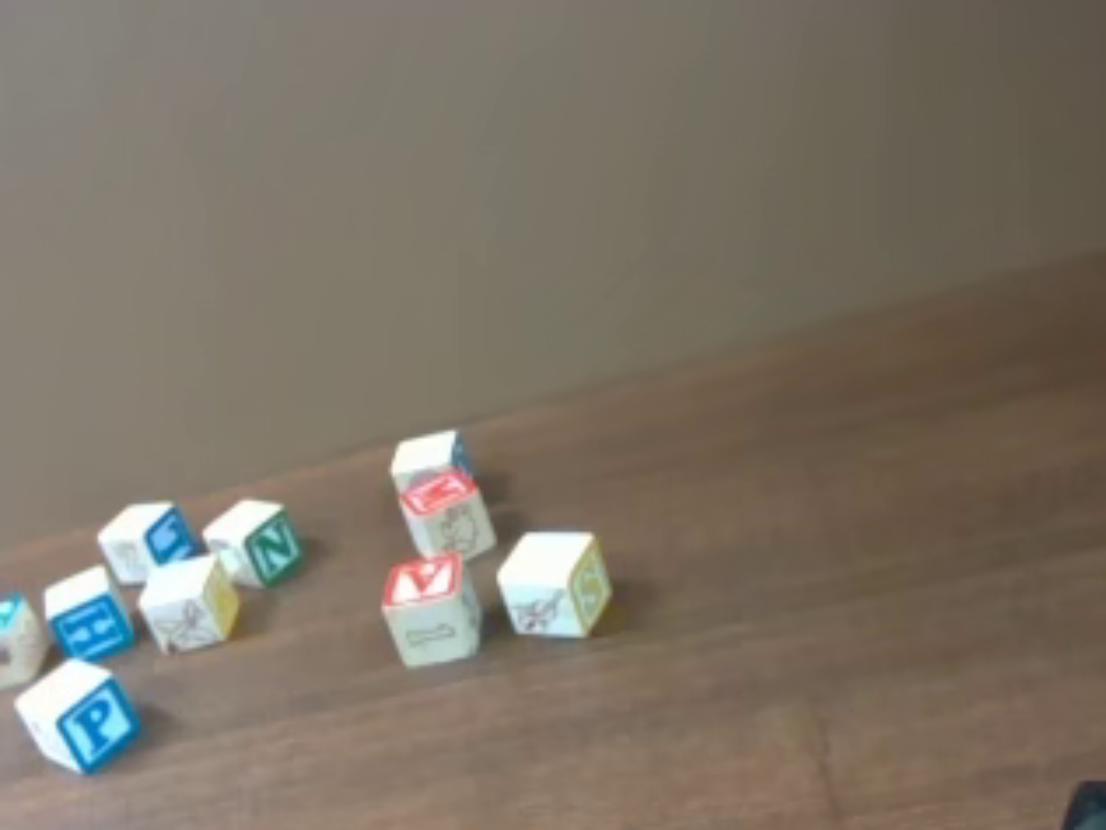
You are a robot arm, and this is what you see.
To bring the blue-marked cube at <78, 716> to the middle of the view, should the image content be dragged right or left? right
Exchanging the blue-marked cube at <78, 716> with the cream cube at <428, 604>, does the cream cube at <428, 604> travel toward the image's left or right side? left
